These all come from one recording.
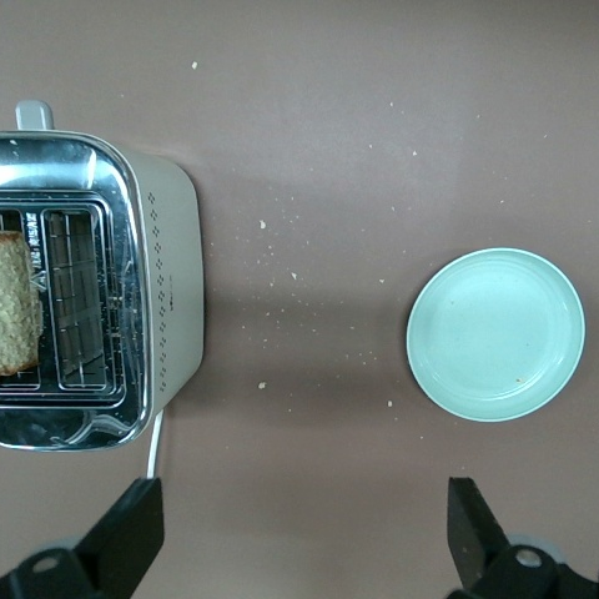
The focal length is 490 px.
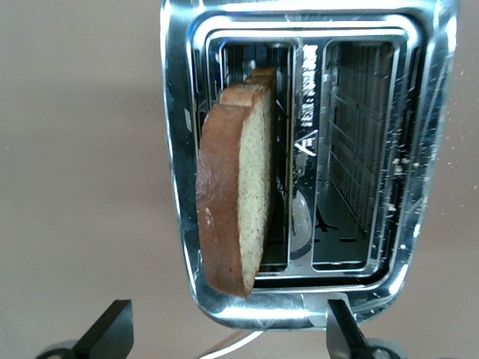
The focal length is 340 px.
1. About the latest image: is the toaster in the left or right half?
right
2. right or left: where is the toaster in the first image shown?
left
